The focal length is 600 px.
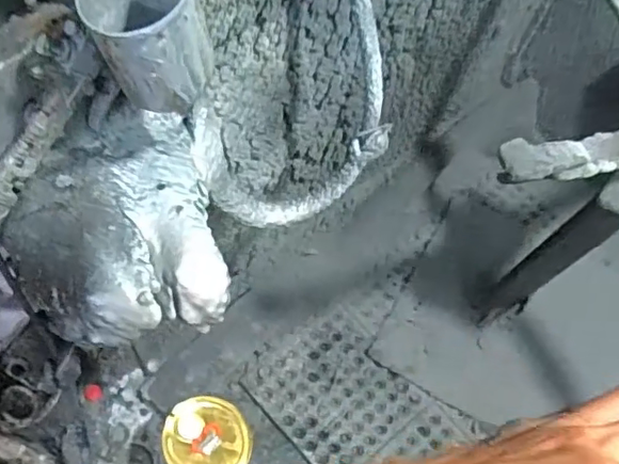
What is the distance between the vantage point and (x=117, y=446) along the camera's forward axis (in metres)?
1.244

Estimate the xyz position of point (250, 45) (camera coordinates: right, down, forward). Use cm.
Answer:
(-6.8, -19.8, 66.4)

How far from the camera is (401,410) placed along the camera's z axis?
138.2cm

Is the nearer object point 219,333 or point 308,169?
point 308,169

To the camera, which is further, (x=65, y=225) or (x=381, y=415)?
(x=381, y=415)

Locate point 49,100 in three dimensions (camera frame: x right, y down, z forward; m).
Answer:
(-0.205, -0.103, 0.457)

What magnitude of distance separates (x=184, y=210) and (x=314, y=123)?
16.14 inches

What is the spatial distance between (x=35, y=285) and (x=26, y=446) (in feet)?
2.696

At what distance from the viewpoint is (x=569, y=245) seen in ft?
4.078

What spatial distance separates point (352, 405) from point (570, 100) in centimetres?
89.4

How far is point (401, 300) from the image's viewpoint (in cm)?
151.2

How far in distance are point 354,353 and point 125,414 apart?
546 mm

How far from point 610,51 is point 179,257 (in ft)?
4.265

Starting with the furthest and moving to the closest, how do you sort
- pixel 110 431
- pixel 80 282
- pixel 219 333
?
pixel 219 333 > pixel 110 431 > pixel 80 282

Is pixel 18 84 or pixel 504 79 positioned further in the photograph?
pixel 504 79

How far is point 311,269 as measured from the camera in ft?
4.953

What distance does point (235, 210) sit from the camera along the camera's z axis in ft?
2.400

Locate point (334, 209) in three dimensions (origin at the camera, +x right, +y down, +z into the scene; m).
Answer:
(0.046, -0.046, 1.386)

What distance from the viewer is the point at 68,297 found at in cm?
45.3

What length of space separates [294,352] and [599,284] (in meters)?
0.782

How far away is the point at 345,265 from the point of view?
153.2 cm

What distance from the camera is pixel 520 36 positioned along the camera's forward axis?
5.147 feet

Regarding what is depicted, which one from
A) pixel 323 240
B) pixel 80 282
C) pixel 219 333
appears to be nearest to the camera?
pixel 80 282
